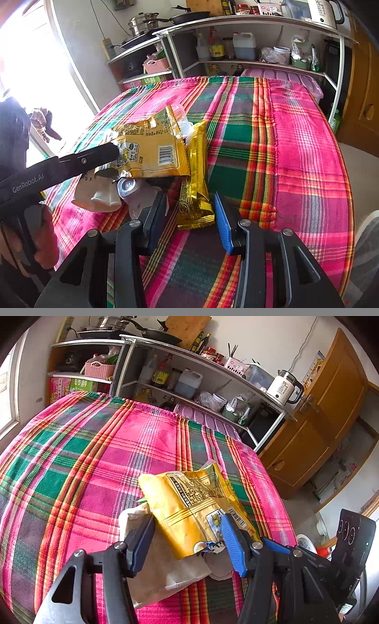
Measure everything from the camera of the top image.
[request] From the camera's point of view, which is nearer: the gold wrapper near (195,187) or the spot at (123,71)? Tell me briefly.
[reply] The closer one is the gold wrapper near (195,187).
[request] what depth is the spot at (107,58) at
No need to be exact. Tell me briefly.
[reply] Maybe 92 centimetres.
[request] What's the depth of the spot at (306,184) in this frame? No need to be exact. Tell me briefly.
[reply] Close to 11 centimetres.
